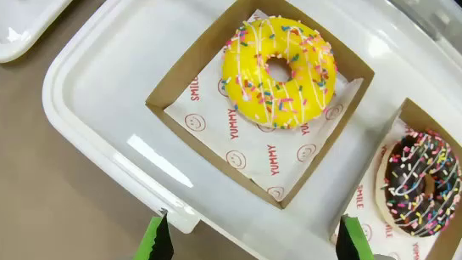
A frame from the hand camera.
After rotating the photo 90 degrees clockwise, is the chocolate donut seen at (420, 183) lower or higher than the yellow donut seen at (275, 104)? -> lower
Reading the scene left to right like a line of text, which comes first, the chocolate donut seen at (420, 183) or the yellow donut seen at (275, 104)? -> the yellow donut
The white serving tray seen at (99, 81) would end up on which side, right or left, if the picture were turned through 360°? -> left
